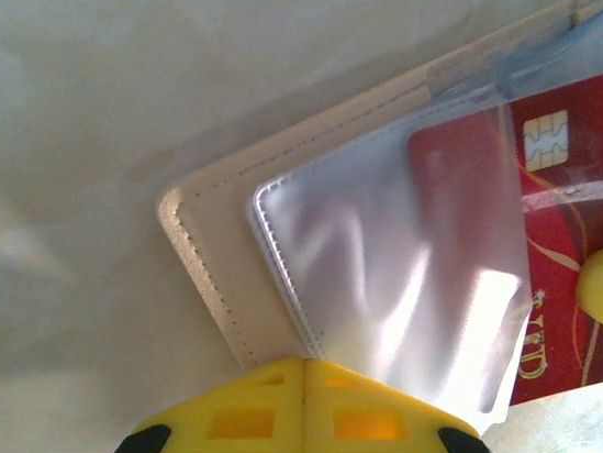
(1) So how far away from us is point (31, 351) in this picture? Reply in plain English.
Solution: In camera coordinates, point (31, 351) has a depth of 7.8 cm.
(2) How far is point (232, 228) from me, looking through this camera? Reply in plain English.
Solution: The estimated depth of point (232, 228) from the camera is 8.4 cm.
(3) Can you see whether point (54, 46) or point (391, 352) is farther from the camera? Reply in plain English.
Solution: In this photo, of point (54, 46) and point (391, 352), the more distant one is point (391, 352).
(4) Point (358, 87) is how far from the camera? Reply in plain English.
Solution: Point (358, 87) appears at a camera distance of 8.7 cm.
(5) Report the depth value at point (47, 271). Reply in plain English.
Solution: In this image, the depth of point (47, 271) is roughly 7.5 cm.
